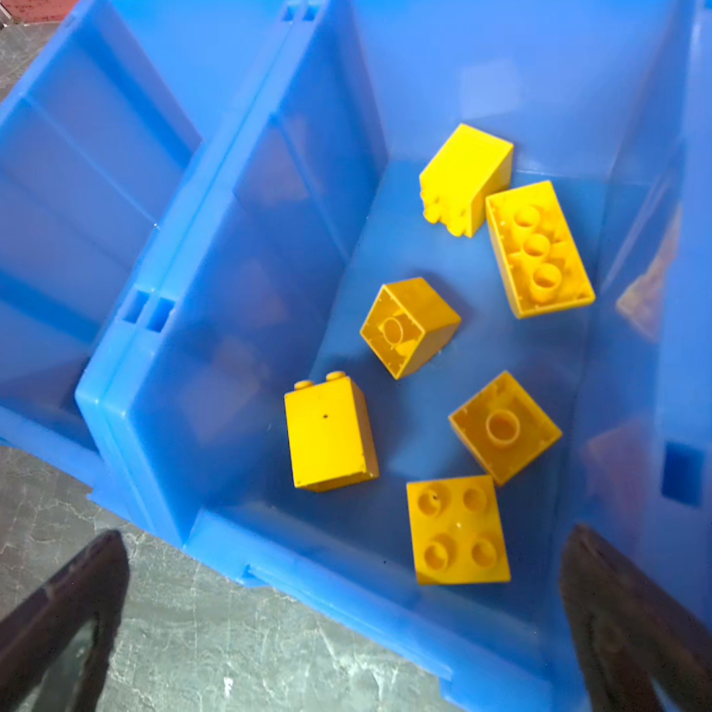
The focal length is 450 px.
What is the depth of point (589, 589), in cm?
8.4
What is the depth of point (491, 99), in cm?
21.9
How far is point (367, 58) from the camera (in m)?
0.227
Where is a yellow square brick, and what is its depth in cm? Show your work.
Position in the image: (454, 515)
Edges: (412, 537), (501, 527)
Apparent size = √((501 − 412)² + (537 − 527)²) = 90 px
True size ≈ 3.1 cm
Depth = focal length × true size / apparent size = 450 × 3.1 / 90 = 15.5 cm
